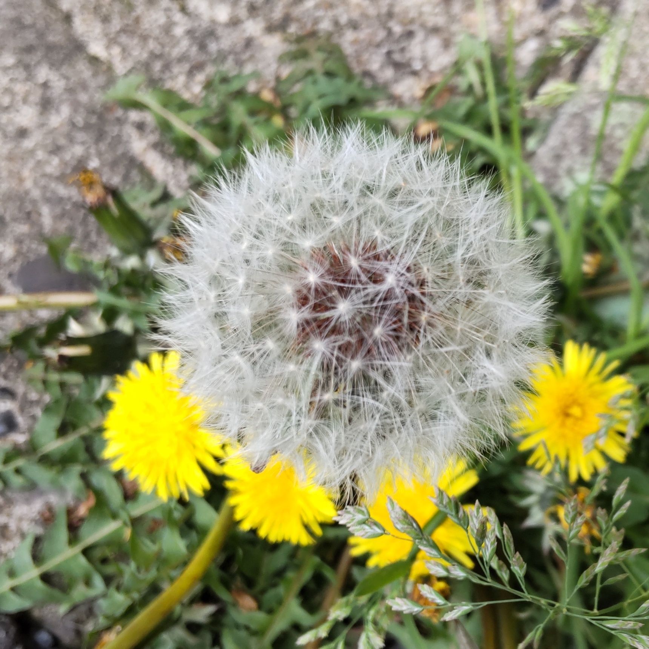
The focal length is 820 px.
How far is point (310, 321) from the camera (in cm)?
9.7
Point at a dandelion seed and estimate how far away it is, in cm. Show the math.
Position in the image: (356, 307)
Edges: (171, 265), (537, 359)
Apparent size = √((537 − 171)² + (359 − 265)²) = 378 px
True size ≈ 4.6 cm
Distance = focal length × true size ÷ apparent size = 820 × 4.6 ÷ 378 = 10.0 cm
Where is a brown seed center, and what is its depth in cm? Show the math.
Position in the image: (360, 304)
Edges: (295, 300), (429, 309)
Apparent size = √((429 − 295)² + (309 − 300)²) = 134 px
True size ≈ 1.6 cm
Distance = focal length × true size ÷ apparent size = 820 × 1.6 ÷ 134 = 9.8 cm
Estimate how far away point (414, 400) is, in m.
0.10
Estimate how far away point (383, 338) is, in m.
0.10
